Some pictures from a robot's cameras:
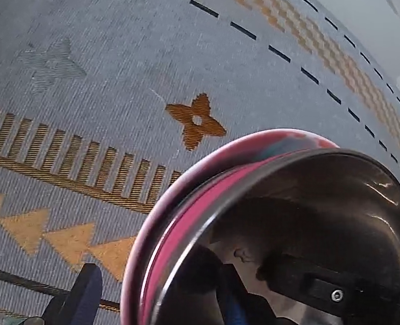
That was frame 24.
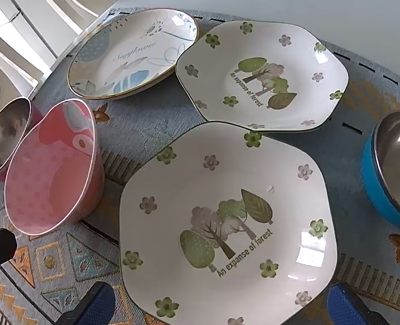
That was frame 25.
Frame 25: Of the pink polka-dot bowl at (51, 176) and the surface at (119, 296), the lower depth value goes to the surface at (119, 296).
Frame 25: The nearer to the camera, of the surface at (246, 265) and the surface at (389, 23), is the surface at (246, 265).
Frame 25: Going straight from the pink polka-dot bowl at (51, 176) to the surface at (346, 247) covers 344 mm.
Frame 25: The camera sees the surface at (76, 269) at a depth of 245 mm.
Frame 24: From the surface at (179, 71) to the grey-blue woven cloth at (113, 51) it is 46 mm.
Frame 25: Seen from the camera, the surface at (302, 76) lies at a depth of 267 mm.
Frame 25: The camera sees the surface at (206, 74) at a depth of 298 mm.
